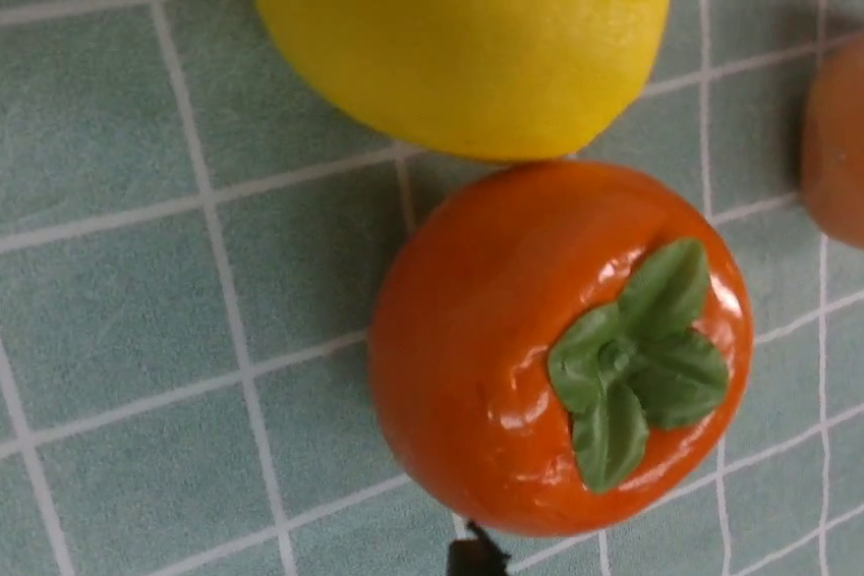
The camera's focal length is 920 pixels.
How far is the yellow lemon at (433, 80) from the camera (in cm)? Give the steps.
Actual span ≈ 6.3 cm
Opposite edges: (306, 80), (645, 80)
Span in the image = 645 − 306 = 339 px
Depth = focal length × actual span ÷ span in the image = 920 × 6.3 ÷ 339 = 17.1 cm
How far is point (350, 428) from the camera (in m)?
0.22
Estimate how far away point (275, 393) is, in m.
0.21
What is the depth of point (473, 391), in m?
0.17
